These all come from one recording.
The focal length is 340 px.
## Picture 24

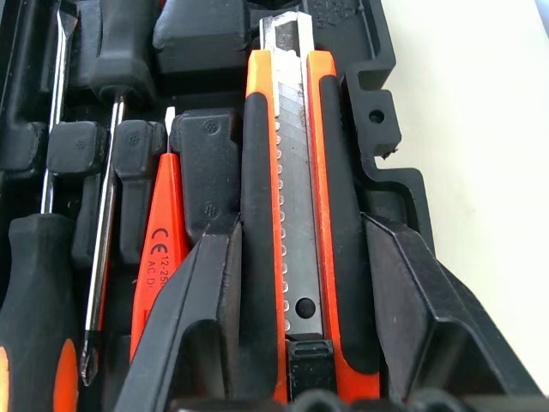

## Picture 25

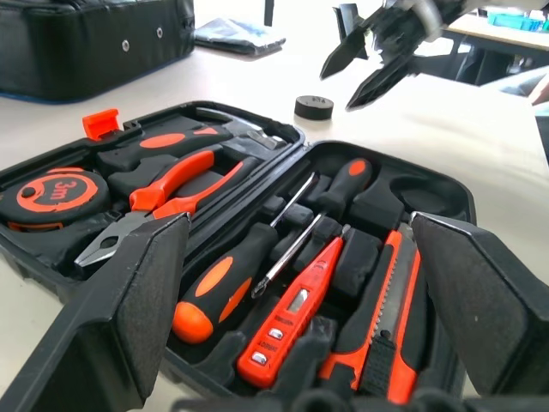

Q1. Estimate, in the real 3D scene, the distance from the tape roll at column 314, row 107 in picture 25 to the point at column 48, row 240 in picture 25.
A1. Approximately 11.7 inches.

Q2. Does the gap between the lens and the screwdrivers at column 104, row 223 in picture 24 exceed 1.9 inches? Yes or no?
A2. Yes.

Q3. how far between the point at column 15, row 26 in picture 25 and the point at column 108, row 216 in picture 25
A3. roughly 11.2 inches

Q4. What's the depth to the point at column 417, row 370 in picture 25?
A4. Maybe 5.8 inches.

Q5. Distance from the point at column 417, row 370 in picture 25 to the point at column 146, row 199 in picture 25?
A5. Around 7.0 inches, point to point.

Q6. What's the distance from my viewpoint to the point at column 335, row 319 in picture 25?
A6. 6.9 inches.

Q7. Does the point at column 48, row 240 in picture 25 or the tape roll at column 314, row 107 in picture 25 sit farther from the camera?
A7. The tape roll at column 314, row 107 in picture 25 is deeper.

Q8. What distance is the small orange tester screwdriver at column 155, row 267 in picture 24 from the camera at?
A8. 3.8 inches, roughly.

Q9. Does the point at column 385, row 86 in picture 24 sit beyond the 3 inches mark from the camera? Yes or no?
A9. Yes.

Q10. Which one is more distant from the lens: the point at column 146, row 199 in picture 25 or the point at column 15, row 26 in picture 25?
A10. I'd go with the point at column 15, row 26 in picture 25.

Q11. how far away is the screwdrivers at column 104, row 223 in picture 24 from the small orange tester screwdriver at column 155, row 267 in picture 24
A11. That's roughly 1.0 inches.

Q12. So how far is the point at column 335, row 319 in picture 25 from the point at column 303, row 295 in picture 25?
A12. About 0.8 inches.

